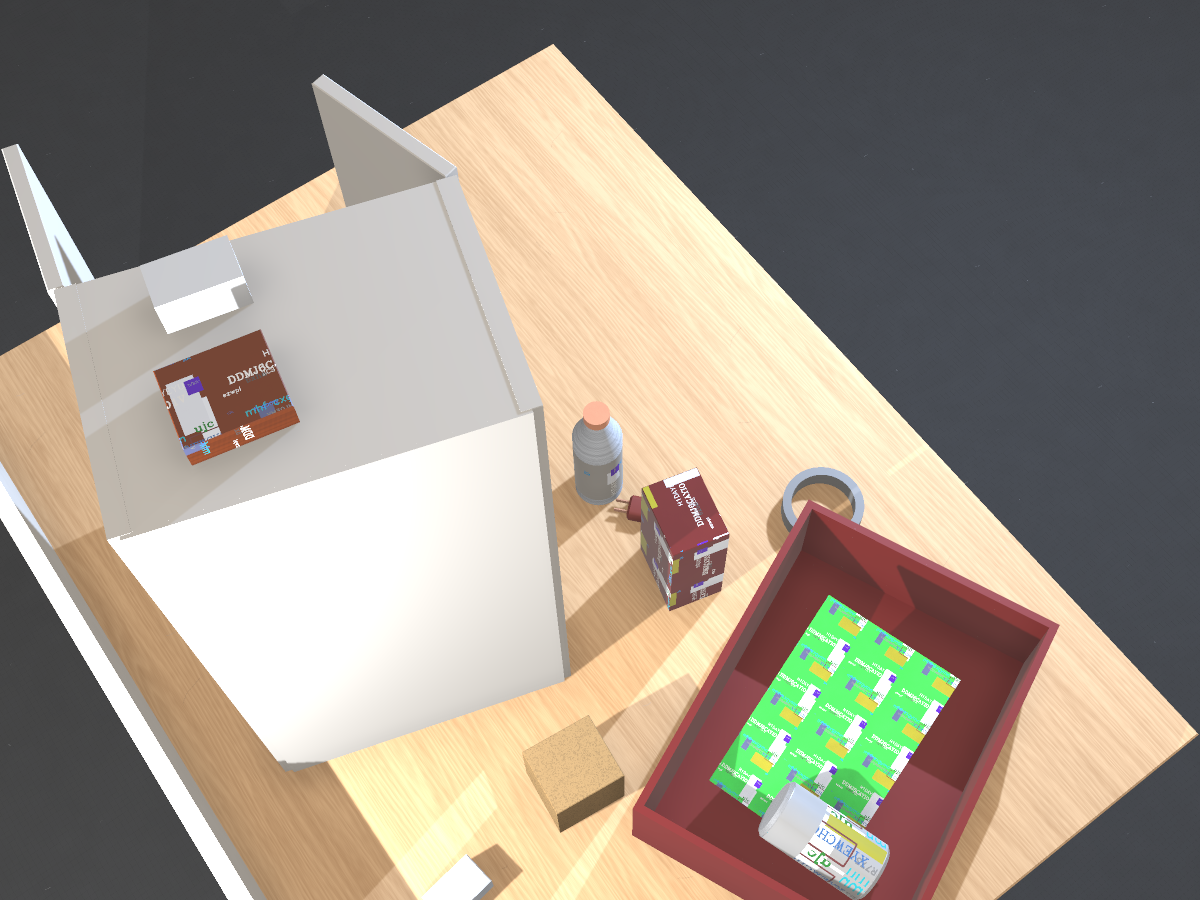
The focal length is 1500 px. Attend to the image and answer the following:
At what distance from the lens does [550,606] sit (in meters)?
1.502

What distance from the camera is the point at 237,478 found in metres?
1.121

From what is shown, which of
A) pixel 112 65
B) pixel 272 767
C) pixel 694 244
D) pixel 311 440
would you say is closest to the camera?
pixel 311 440

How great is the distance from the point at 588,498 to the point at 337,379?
685mm

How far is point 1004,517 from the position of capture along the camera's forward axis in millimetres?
2693

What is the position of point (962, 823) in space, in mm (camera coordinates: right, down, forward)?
(366, 377, 1519)

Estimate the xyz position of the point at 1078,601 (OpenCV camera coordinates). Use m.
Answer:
(0.833, 0.264, 2.618)

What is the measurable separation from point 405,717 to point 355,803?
0.114 m

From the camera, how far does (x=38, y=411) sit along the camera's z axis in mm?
1889

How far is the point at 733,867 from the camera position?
1.506m

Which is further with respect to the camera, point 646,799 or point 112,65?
point 112,65

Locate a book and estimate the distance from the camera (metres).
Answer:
(837, 718), 1.594 metres

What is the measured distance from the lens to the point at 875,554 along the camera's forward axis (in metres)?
1.689

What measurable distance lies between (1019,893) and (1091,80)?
1.694 meters

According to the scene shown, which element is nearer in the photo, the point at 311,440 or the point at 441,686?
the point at 311,440

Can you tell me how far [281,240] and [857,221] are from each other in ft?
6.403

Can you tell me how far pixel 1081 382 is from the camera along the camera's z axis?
9.236ft

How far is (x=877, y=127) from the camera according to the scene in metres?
3.094
